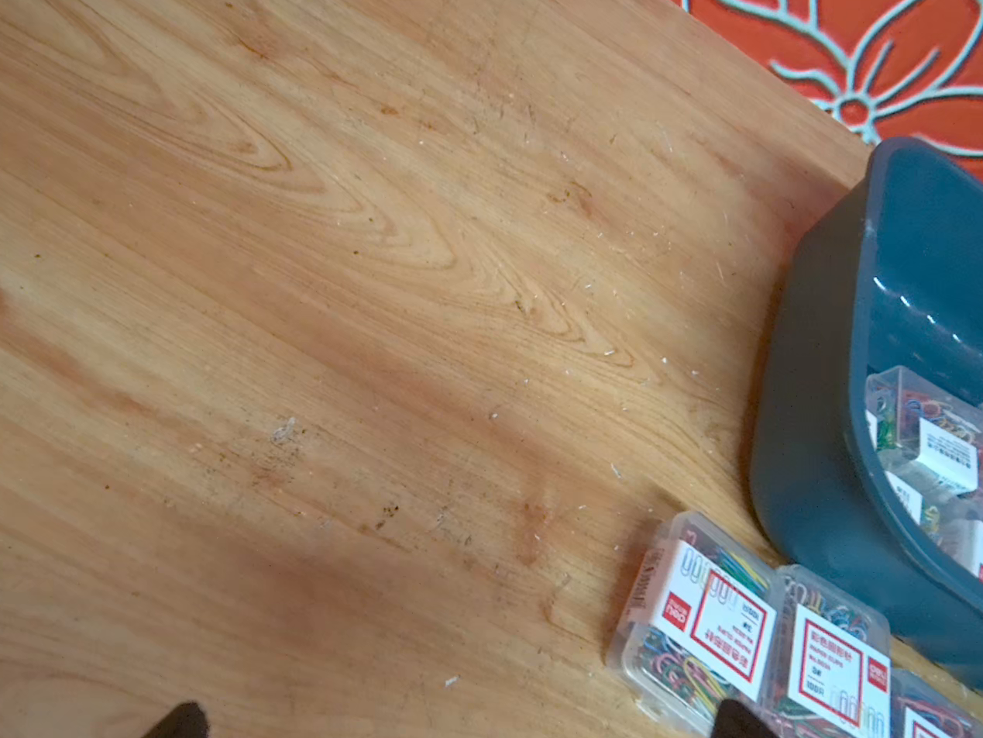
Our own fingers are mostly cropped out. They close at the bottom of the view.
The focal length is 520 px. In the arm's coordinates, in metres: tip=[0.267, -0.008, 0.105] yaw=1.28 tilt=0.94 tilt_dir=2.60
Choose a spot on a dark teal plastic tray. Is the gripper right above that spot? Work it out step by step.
Dark teal plastic tray: pixel (932, 282)
Going straight down, the gripper lands at: (371, 711)
Error right in the picture ≈ 0.335 m
Error up in the picture ≈ 0.223 m
Picture right, in the arm's axes = (cos(yaw), sin(yaw)) = (cos(1.28), sin(1.28)) = (0.287, 0.958)
Picture up, in the arm's axes = (-sin(yaw), cos(yaw)) = (-0.958, 0.287)
Move = error right × picture right + error up × picture up = 0.335 × (0.287, 0.958) + 0.223 × (-0.958, 0.287) = (-0.117, 0.385) m
New position = tip + move = (0.267, -0.008) + (-0.117, 0.385) = (0.150, 0.377) m
Length of the move = √((-0.117)² + 0.385²) = 0.402 m
Lined up (within 0.02 m)? 0.402 ≥ 0.02, so no
